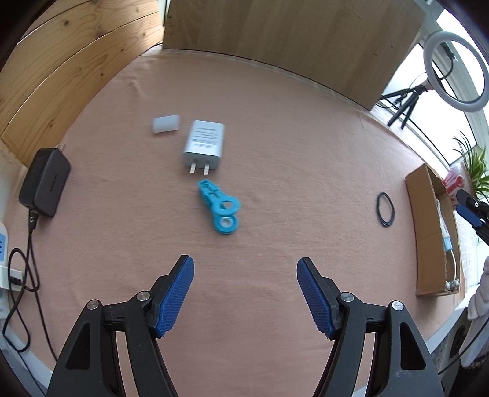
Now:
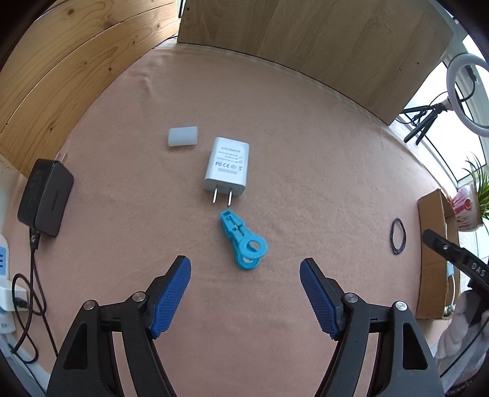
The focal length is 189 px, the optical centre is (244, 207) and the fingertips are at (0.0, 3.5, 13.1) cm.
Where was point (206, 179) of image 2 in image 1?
[184, 153]
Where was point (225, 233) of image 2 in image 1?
[203, 200]
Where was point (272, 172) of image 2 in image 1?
[247, 148]
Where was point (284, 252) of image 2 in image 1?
[261, 218]
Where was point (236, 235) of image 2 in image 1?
[212, 198]
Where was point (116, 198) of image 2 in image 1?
[107, 178]
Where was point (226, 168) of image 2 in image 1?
[202, 143]
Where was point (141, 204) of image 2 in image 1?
[128, 181]
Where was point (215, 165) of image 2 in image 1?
[193, 141]
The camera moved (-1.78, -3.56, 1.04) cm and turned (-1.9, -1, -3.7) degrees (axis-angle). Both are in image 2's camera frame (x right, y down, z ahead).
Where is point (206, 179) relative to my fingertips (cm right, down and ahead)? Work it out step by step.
Match in image 1: (184, 153)
Lens distortion: too large to triangulate
Depth ≈ 15.8 cm
Right of the camera = (x - centre x) * depth / focal length = (206 - 244) * 15.8 / 189 = -3.2 cm
Down from the camera = (y - centre y) * depth / focal length = (179 - 207) * 15.8 / 189 = -2.3 cm
From the fingertips = (right, down, depth) - fingertips = (-3.2, -2.3, 15.8) - (0.0, 3.5, 13.1) = (-3.2, -5.8, 2.7) cm
Between the fingers? no
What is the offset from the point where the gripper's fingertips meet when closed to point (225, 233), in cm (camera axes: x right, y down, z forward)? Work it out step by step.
Match in image 1: (203, 200)
Lens distortion: small
With the camera's turn undone = (203, 200) rotated by (1.9, 1, 3.7) degrees = (207, 191)
Disparity in y = 191 - 233 = -42 px
Pixels from centre = 191 - 207 = -16 px
Depth = (focal length * move down - pixels from centre * move ahead) / disparity = (189 * (-3.56) - (-16) * 1.04) / (-42) = (-672.84 - (-16.64)) / (-42) = -656.2 / (-42) = 15.6 cm
Right of the camera = (x - centre x) * depth / focal length = (225 - 244) * 15.6 / 189 = -1.6 cm
Down from the camera = (y - centre y) * depth / focal length = (233 - 207) * 15.6 / 189 = 2.1 cm
From the fingertips = (right, down, depth) - fingertips = (-1.6, 2.1, 15.6) - (0.0, 3.5, 13.1) = (-1.6, -1.4, 2.5) cm
Between the fingers? no
